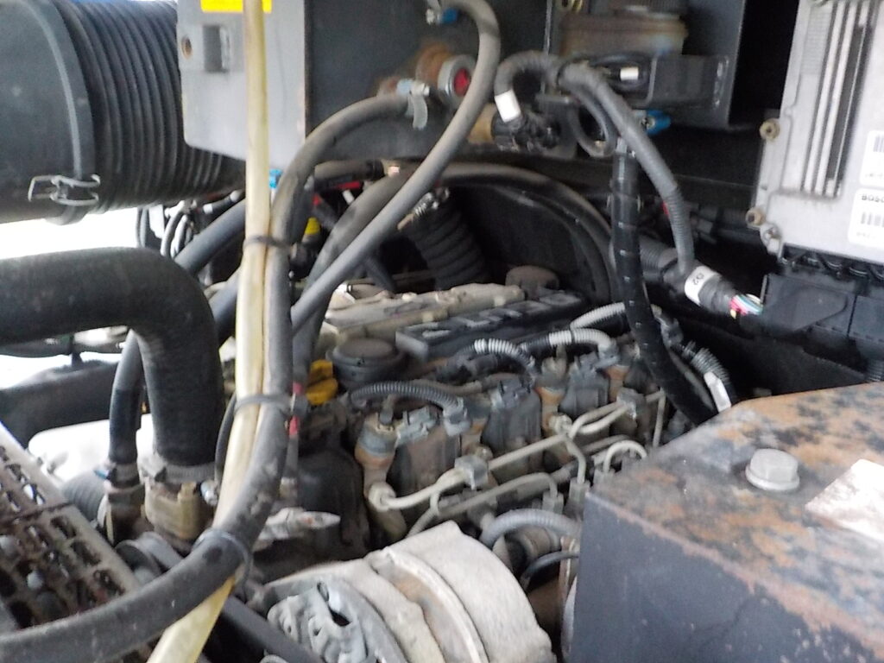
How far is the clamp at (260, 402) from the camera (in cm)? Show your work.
Edge pixels: (235, 402), (292, 405)
Real size ≈ 4.3 cm
Size in the image = sqrt((292 - 235)^2 + (405 - 402)^2) = 57 px
Focal length ≈ 770 px
Depth = focal length * real size / size in the image = 770 * 4.3 / 57 = 58.1 cm
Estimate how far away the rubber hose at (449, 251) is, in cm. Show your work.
Edge pixels: (430, 210), (476, 282)
Real size ≈ 11.0 cm
Size in the image = sqrt((476 - 430)^2 + (282 - 210)^2) = 85 px
Depth = focal length * real size / size in the image = 770 * 11.0 / 85 = 99.6 cm
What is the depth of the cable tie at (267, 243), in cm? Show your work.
Edge pixels: (244, 239), (292, 245)
Real size ≈ 3.8 cm
Size in the image = sqrt((292 - 244)^2 + (245 - 239)^2) = 48 px
Depth = focal length * real size / size in the image = 770 * 3.8 / 48 = 61.0 cm
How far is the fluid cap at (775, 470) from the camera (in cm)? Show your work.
Edge pixels: (744, 470), (798, 470)
Real size ≈ 3.4 cm
Size in the image = 798 - 744 = 54 px
Depth = focal length * real size / size in the image = 770 * 3.4 / 54 = 48.5 cm
